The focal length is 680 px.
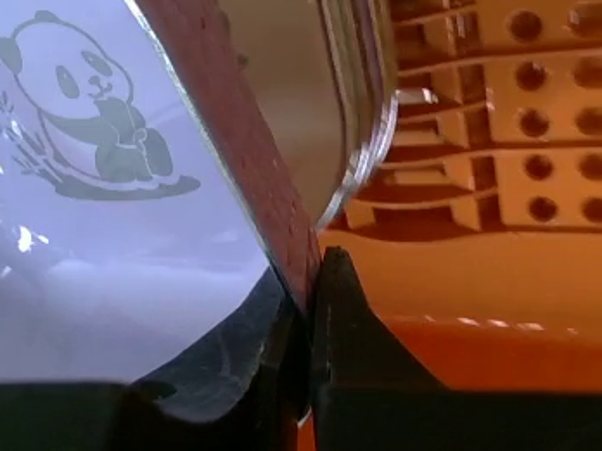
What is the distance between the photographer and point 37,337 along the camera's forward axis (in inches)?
7.90

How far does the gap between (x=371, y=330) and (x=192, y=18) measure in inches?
2.13

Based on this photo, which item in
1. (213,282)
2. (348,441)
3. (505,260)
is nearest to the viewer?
(348,441)

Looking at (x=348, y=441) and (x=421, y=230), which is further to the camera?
(x=421, y=230)

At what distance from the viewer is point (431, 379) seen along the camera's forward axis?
0.263ft

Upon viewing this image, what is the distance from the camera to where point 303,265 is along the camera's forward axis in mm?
119

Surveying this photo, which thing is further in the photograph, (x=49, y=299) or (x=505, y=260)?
(x=505, y=260)

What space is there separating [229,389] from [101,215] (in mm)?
123

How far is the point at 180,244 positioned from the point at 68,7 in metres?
0.066

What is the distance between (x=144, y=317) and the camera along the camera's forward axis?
191mm

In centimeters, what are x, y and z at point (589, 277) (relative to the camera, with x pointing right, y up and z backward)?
(10.2, -1.8, -23.5)

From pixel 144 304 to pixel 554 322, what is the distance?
5.91 inches

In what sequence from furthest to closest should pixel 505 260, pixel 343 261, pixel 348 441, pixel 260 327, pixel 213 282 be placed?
pixel 505 260 → pixel 213 282 → pixel 343 261 → pixel 260 327 → pixel 348 441

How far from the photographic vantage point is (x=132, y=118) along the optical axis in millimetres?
161

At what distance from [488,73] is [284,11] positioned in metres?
0.086

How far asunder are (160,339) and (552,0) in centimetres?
14.9

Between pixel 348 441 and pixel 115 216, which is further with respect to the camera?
pixel 115 216

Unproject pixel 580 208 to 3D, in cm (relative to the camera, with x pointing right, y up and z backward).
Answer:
(9.5, 0.6, -22.4)

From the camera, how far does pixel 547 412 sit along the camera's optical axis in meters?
0.033

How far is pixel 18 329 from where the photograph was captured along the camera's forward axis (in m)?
0.202

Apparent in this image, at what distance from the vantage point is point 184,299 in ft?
0.610

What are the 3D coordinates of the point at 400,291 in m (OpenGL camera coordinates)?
(0.040, -0.026, -0.272)

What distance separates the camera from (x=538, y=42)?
0.203 metres
